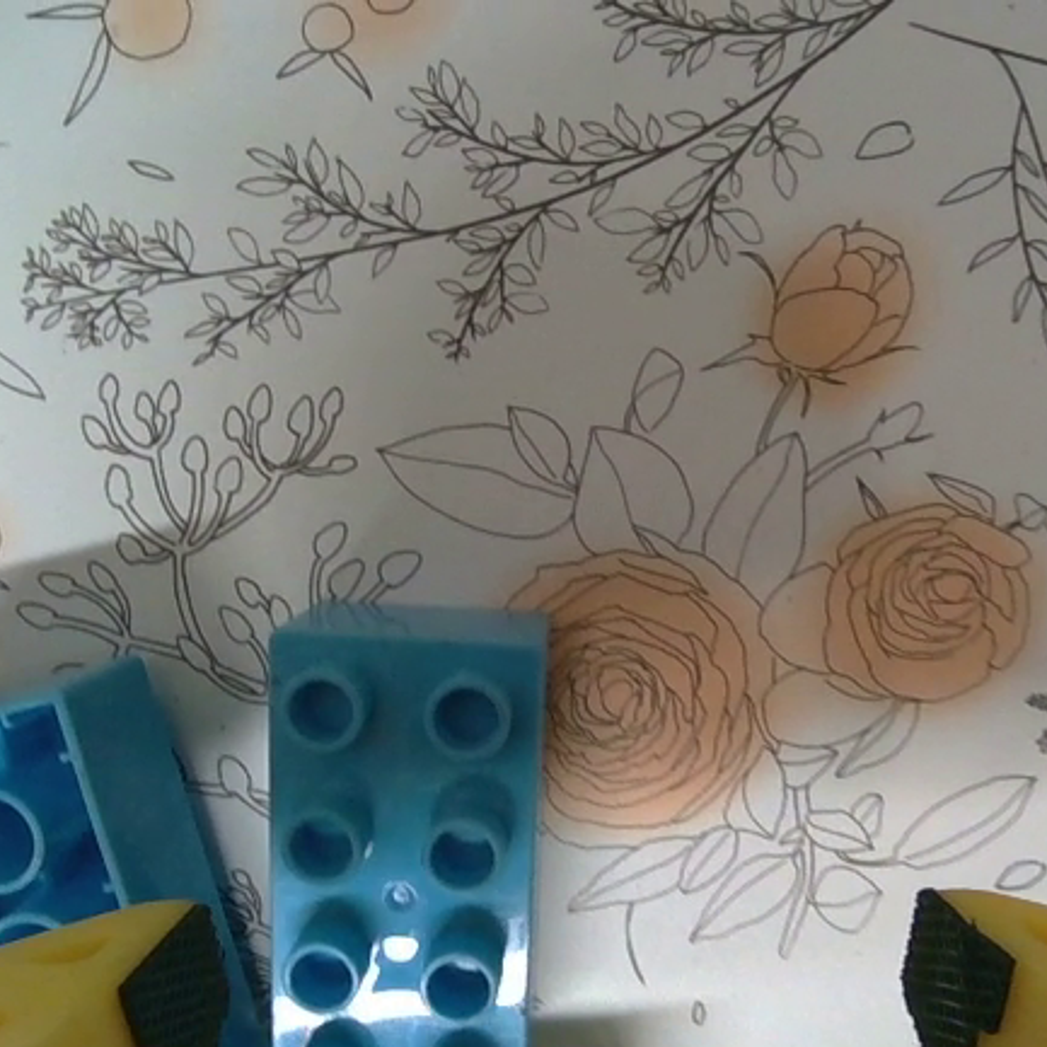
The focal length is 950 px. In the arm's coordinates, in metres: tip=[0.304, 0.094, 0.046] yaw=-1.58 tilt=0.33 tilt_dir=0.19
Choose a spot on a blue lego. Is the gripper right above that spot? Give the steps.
Blue lego: pixel (409, 712)
Where the gripper would land: (578, 812)
Offset right in the picture ≈ -0.018 m
Offset up in the picture ≈ 0.020 m
Picture right, in the arm's axes = (cos(yaw), sin(yaw)) = (cos(-1.58), sin(-1.58)) = (-0.009, -1.000)
Picture up, in the arm's axes = (-sin(yaw), cos(yaw)) = (1.000, -0.009)
Move = offset right × picture right + offset up × picture up = -0.018 × (-0.009, -1.000) + 0.020 × (1.000, -0.009) = (0.020, 0.018) m
Goal = tip + move = (0.304, 0.094) + (0.020, 0.018) = (0.324, 0.112) m
Distance to move = √(0.020² + 0.018²) = 0.027 m
Lined up (within 0.02 m)? 0.027 ≥ 0.02, so no
